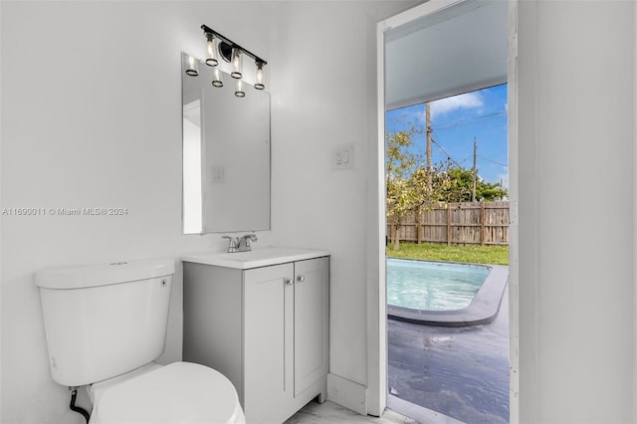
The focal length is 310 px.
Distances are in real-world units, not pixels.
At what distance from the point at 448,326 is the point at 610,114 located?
7.11 ft

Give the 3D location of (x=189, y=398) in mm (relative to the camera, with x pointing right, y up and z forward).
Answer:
(-368, -533, 875)

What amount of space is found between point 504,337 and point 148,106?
114 inches

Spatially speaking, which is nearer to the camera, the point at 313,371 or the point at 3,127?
the point at 3,127

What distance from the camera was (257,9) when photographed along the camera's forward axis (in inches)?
72.1

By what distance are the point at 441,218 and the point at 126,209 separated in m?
5.19

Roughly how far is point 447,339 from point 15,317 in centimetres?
257

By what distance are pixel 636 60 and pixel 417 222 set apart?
16.0 ft

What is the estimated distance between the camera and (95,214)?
1189mm

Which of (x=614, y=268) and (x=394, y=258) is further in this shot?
(x=394, y=258)

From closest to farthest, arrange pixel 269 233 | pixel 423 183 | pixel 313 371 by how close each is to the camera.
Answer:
pixel 313 371 < pixel 269 233 < pixel 423 183

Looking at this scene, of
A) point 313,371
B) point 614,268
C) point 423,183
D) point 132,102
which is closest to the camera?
point 614,268

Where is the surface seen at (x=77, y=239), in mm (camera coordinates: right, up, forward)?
(-899, -102, 1141)

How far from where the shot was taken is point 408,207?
5.55 m

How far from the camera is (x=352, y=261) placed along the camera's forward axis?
157 cm

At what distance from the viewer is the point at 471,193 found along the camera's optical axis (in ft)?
17.2

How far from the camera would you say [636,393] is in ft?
2.97

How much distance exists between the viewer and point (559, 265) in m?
1.04

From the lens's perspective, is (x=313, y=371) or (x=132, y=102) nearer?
(x=132, y=102)

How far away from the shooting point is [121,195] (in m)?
1.27

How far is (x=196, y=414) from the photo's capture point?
0.80 metres

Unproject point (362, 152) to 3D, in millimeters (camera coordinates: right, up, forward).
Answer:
(221, 295, 1525)

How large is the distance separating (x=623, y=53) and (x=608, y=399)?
3.54 feet
